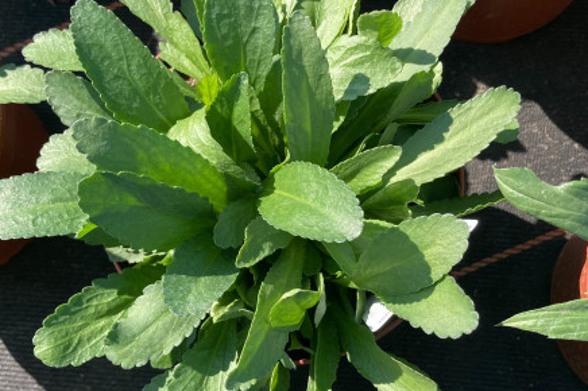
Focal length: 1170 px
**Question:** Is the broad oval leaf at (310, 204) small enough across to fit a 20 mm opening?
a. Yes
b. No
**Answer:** b. No

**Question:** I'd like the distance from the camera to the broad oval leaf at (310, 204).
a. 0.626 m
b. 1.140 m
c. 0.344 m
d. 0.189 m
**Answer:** a. 0.626 m

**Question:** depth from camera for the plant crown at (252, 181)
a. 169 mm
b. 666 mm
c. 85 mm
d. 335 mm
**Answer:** b. 666 mm

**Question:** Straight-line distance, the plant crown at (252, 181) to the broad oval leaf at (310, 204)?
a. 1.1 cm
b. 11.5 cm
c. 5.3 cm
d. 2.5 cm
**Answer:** c. 5.3 cm

